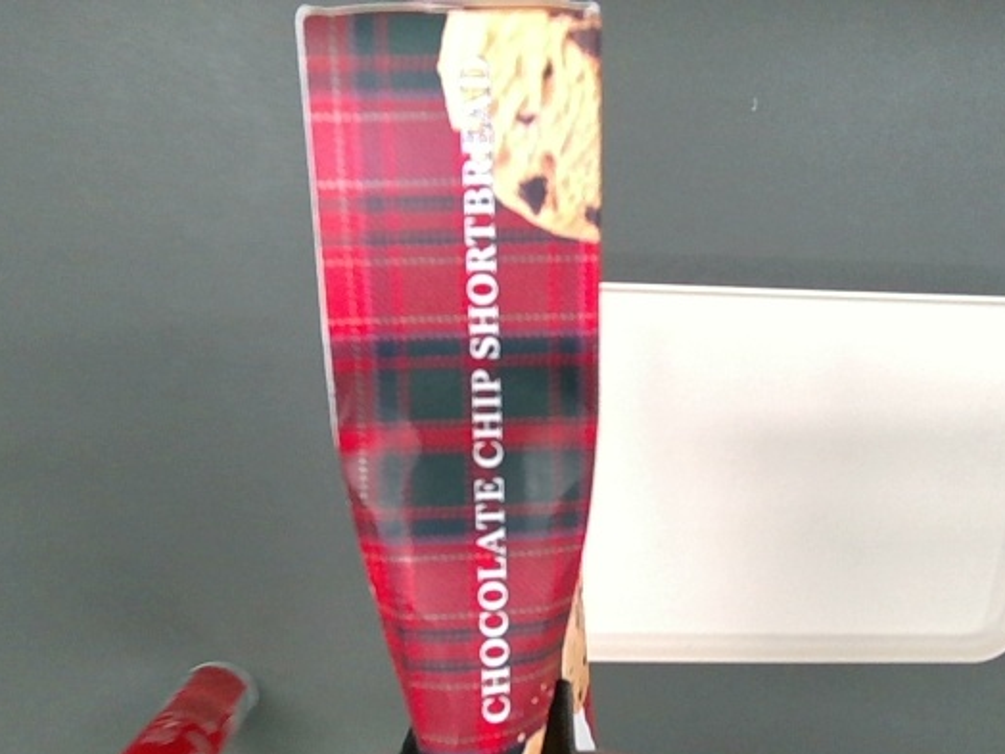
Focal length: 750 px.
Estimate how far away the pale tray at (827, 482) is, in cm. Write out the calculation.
True span ≈ 27.5 cm
Opposite edges: (832, 662), (845, 292)
Span in the image = sqrt((845 - 832)^2 + (662 - 292)^2) = 370 px
Distance = focal length * true span / span in the image = 750 * 27.5 / 370 = 55.7 cm
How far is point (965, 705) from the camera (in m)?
0.584
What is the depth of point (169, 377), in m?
0.486
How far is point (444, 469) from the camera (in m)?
0.102
